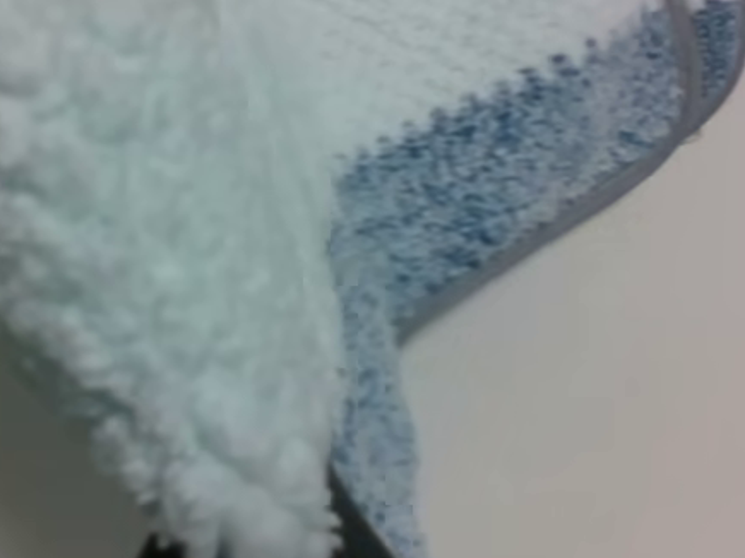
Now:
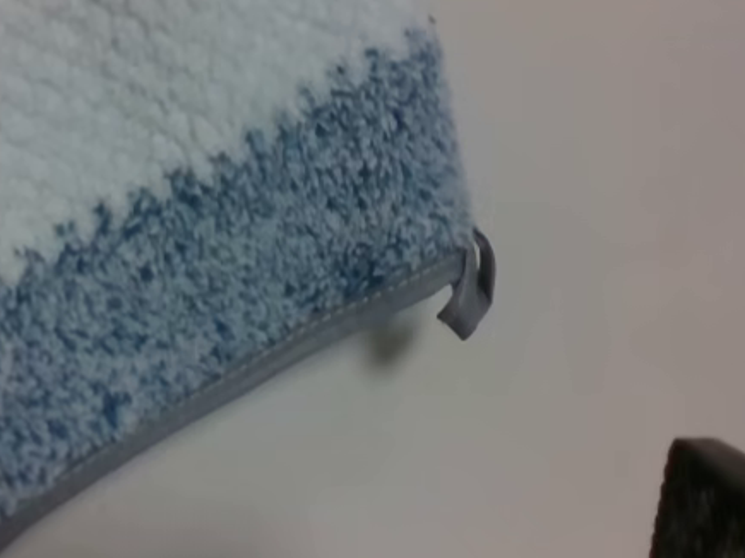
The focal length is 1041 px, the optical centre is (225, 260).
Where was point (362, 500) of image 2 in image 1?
[687, 366]
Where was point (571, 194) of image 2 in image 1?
out of view
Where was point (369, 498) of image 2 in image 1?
[693, 366]
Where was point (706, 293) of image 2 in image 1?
out of view
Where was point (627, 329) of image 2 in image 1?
out of view
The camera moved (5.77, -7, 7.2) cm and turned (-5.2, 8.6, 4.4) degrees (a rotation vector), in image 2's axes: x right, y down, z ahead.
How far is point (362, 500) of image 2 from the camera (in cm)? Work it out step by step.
In image 1: (687, 366)
Lens distortion: small
Corrected for the turn = (687, 366) rotated by (5.2, -8.6, -4.4) degrees = (512, 240)
Shift in y = 240 - 500 = -260 px
Pixels from centre = 240 - 260 = -20 px
Depth = (focal length * move down - pixels from centre * move ahead) / shift = (1041 * (-7) - (-20) * 7.2) / (-260) = (-7287 - (-144)) / (-260) = -7143 / (-260) = 27.5 cm
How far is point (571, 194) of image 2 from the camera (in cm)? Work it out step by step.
In image 1: out of view, so can't triangulate
Depth by eye: about 27.4 cm
